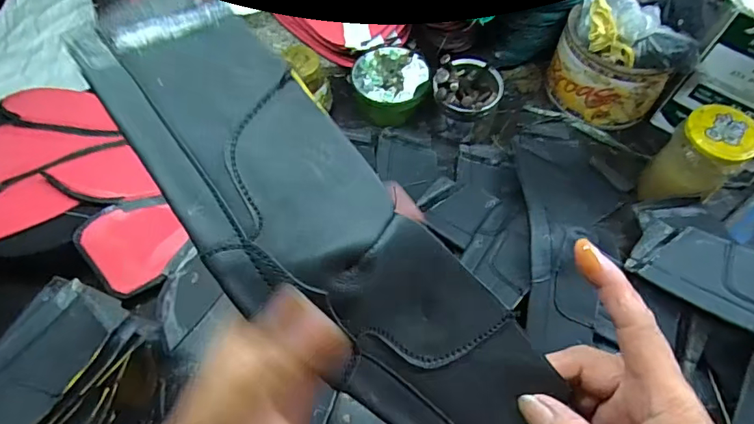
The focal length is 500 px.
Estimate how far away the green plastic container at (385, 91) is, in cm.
68.5
